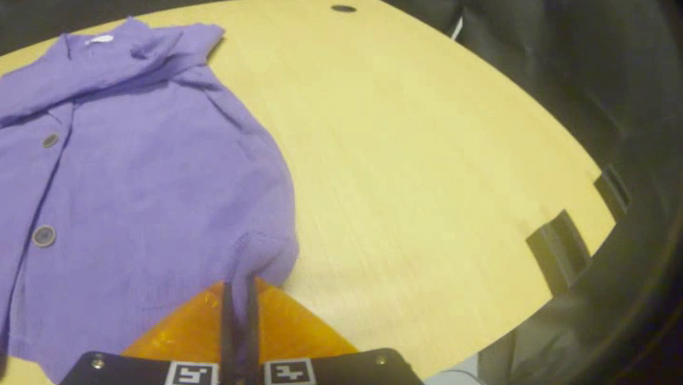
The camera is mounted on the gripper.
[INFO] distance from camera to the small white label at (100, 38): 32.2 centimetres
[INFO] camera range to point (391, 74): 36.3 centimetres
[INFO] point (235, 273)/point (205, 137) closer to camera: Point (235, 273)
[INFO] point (23, 292) depth: 11.8 centimetres
